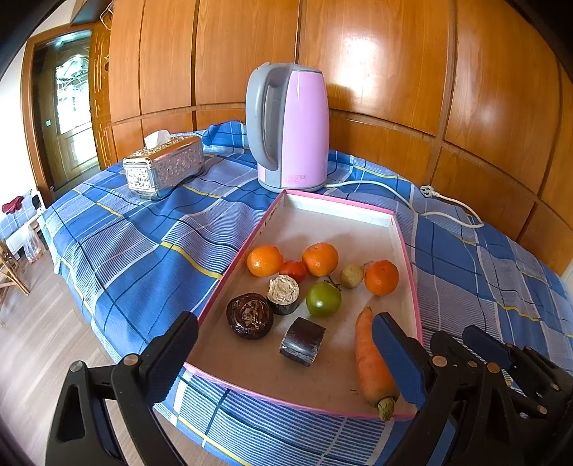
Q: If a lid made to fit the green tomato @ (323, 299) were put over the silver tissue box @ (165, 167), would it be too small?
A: yes
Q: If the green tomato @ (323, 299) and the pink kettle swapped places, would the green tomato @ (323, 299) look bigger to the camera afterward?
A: no
